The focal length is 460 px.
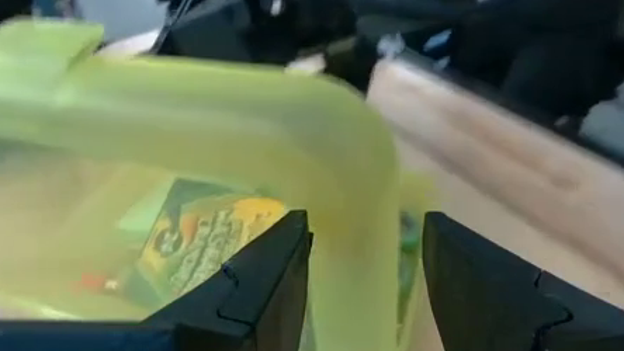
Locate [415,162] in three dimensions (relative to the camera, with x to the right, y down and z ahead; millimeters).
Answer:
(82, -11, 359)

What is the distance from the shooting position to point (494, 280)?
7.1 centimetres

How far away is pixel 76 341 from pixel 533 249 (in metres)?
0.291

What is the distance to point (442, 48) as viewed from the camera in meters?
0.678

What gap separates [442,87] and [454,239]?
0.382 metres

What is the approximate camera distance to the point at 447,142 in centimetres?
37.4

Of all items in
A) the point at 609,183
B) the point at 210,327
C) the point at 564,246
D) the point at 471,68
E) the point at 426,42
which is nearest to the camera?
the point at 210,327

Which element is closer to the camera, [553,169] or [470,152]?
[553,169]

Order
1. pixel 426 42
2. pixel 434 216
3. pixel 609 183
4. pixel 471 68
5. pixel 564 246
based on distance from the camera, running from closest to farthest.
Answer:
pixel 434 216 < pixel 564 246 < pixel 609 183 < pixel 426 42 < pixel 471 68

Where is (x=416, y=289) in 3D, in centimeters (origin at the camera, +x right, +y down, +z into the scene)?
(5.9, 6.4, 25.6)

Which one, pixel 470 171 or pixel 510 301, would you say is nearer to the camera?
pixel 510 301

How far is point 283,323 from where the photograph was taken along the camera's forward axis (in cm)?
7.6

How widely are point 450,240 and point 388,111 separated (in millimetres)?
341

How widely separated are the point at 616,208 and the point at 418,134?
157mm

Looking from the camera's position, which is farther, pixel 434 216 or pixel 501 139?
pixel 501 139

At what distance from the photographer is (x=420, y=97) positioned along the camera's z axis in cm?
43.2

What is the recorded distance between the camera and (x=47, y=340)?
1.39 inches

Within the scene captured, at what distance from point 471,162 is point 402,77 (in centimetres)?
15.1

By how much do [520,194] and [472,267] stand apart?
0.268 m

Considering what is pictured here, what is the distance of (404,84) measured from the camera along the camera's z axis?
1.493 feet

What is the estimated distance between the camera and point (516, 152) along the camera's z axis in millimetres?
353

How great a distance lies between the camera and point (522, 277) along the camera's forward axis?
72mm

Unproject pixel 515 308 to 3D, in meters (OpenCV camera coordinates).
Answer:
(0.029, 0.019, 0.065)
